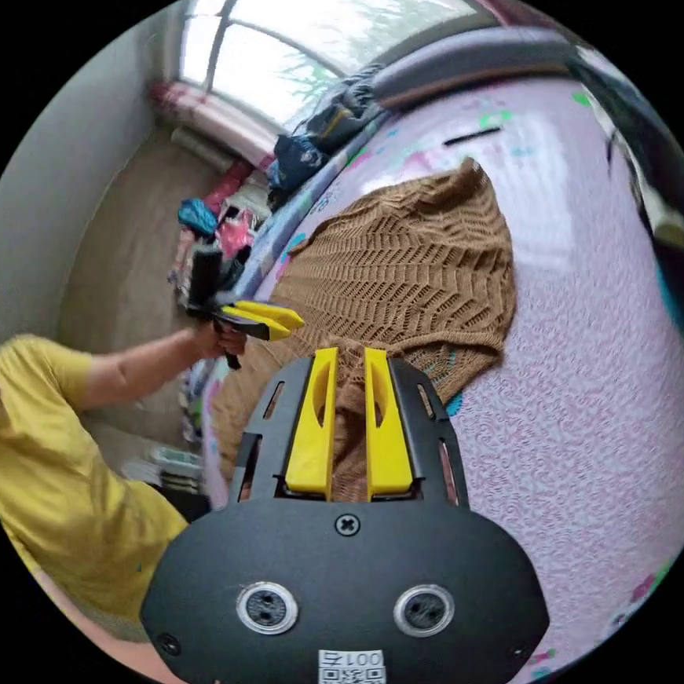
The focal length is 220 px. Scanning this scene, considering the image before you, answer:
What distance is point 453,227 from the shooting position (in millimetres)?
219

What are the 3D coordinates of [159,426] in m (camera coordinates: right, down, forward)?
(-2.326, 1.037, 2.100)

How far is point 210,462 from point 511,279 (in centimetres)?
64.0

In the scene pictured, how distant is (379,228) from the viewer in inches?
12.07

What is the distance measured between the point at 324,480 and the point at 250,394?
40.0 cm

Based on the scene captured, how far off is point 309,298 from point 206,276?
18.6cm

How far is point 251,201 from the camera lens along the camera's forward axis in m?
1.822

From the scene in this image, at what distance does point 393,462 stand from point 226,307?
28.4cm

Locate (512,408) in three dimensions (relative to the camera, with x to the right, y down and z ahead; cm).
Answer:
(12.2, 4.6, 12.5)

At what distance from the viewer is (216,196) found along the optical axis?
172.2 centimetres

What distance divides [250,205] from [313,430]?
7.827 feet

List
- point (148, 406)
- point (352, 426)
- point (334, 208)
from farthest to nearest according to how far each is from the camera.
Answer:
point (148, 406) > point (334, 208) > point (352, 426)

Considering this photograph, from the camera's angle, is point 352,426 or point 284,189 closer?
point 352,426

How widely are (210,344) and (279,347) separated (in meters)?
0.126

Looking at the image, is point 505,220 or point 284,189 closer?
point 505,220

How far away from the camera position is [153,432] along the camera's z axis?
2.058 m

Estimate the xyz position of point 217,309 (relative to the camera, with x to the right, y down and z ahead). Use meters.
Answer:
(-0.167, -0.045, 0.267)

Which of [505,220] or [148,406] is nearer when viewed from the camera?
[505,220]

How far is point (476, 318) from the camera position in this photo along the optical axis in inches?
6.67

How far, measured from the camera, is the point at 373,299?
271 millimetres

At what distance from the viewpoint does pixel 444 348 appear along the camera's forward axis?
0.589 ft

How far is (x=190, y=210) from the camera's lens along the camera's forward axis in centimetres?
158.2

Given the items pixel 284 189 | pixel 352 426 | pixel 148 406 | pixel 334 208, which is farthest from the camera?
pixel 148 406
